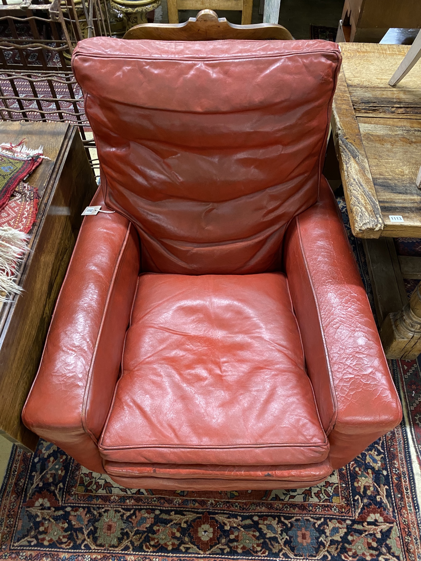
Q1. Give me the range from the camera to the leather back cushion at pixel x=209, y=142. [metres] Round it.
A1. 1.3 m

Q2. Judging by the image, how wide do you think the leather back cushion at pixel x=209, y=142 is? [metres] Round it.
A2. 0.6 m

Q3. please estimate depth for the chair armrest at pixel x=337, y=332
[metres] Round it.
A3. 1.2 m

Q4. Is the chair armrest at pixel x=337, y=332 small enough across to fit a 0.06 m opening?
A4. nope

